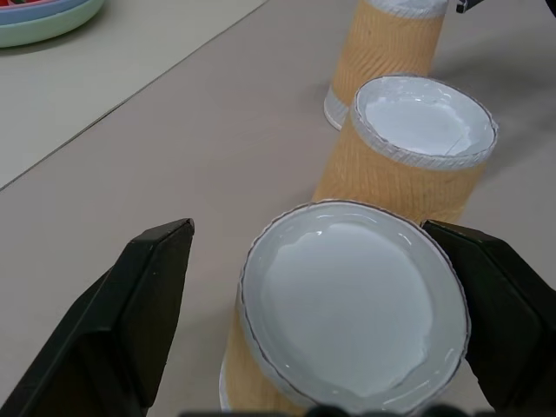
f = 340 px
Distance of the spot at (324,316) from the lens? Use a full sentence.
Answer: The spot at (324,316) lies at roughly 7.3 centimeters from the camera.
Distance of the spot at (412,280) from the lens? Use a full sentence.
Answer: The spot at (412,280) lies at roughly 7.6 centimeters from the camera.
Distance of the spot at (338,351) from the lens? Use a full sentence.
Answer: The spot at (338,351) lies at roughly 6.9 centimeters from the camera.
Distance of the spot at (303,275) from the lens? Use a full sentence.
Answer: The spot at (303,275) lies at roughly 8.0 centimeters from the camera.
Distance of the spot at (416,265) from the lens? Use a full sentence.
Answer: The spot at (416,265) lies at roughly 7.9 centimeters from the camera.
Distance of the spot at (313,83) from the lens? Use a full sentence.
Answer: The spot at (313,83) lies at roughly 29.3 centimeters from the camera.
